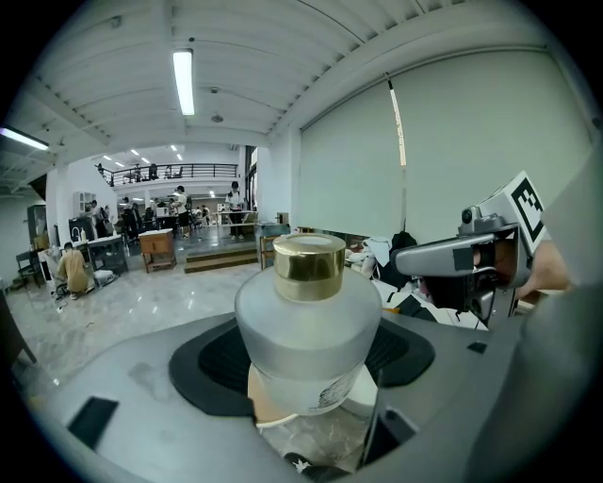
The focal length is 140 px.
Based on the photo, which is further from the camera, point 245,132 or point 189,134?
point 245,132

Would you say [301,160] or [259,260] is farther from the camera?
[259,260]

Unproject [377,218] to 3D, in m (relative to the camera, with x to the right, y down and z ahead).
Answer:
(0.747, -0.231, 1.388)

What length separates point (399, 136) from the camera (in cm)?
101.8

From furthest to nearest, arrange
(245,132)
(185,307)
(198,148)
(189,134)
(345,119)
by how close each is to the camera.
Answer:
(198,148) → (245,132) → (189,134) → (345,119) → (185,307)

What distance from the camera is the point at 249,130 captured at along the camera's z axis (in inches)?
99.03

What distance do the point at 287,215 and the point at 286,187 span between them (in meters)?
0.511

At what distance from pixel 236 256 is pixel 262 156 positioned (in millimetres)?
2648

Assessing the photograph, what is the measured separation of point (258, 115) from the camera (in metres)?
2.033

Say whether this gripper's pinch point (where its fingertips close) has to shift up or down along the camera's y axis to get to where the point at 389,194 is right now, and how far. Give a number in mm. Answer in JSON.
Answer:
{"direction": "up", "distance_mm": 501}

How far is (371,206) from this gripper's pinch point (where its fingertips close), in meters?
1.541

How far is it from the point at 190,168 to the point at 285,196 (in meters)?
3.569

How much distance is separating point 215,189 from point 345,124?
419.0 cm

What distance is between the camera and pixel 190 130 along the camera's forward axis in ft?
6.323

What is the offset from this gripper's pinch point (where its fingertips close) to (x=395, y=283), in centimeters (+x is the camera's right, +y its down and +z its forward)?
(76.7, 31.9, 98.0)

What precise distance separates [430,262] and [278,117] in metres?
3.173

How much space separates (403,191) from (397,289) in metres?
0.881

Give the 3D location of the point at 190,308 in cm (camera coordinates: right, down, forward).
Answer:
(-125.5, 74.9, 121.9)

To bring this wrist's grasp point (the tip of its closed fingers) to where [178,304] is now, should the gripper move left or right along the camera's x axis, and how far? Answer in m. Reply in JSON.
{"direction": "left", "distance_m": 1.486}

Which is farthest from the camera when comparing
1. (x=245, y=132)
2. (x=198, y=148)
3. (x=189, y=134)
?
(x=198, y=148)

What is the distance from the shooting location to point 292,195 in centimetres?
236.8

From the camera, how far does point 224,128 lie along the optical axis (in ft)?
7.441

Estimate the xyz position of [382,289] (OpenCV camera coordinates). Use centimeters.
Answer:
(67.1, 42.8, 113.2)

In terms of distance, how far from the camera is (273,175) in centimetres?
288.8

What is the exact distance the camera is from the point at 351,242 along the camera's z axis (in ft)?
5.792

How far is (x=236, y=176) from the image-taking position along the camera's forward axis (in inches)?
165.81

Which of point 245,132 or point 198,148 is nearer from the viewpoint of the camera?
point 245,132
